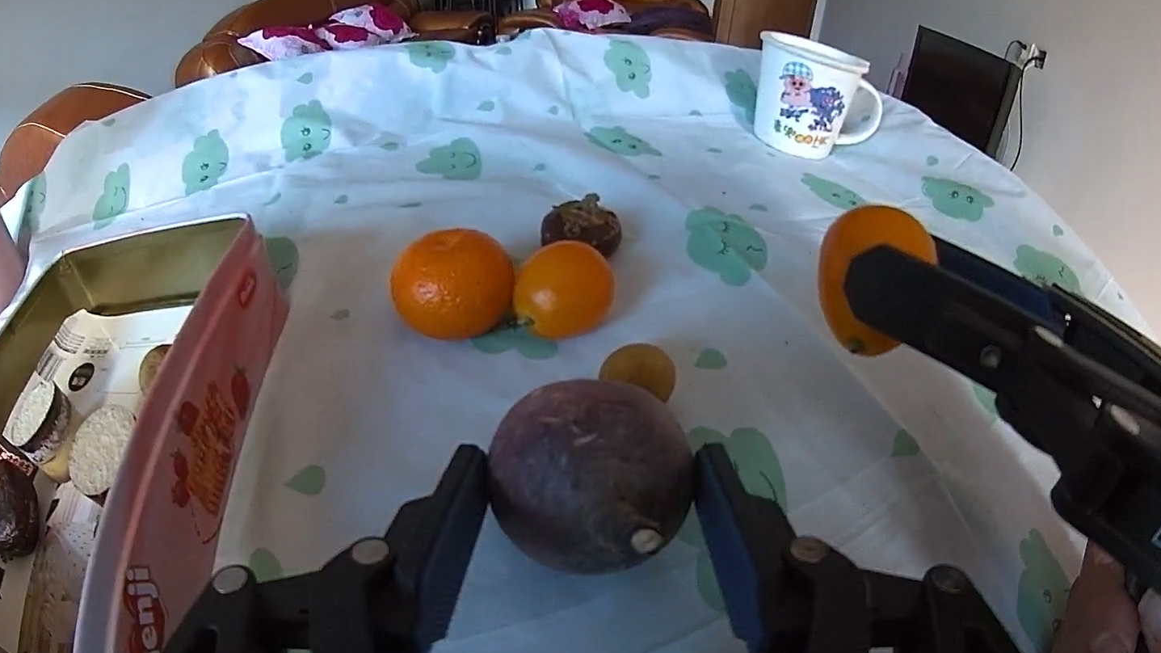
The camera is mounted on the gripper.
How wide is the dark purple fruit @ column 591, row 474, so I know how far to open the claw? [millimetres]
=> 46 millimetres
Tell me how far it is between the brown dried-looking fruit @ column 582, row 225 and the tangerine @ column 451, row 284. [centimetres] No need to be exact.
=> 8 centimetres
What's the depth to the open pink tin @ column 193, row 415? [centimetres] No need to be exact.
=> 11 centimetres
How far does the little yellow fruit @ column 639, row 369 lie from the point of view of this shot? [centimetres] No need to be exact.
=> 16 centimetres
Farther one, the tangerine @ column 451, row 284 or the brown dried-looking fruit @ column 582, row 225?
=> The brown dried-looking fruit
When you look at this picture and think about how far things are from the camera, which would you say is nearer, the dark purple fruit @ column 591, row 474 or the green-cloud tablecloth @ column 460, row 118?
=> The dark purple fruit
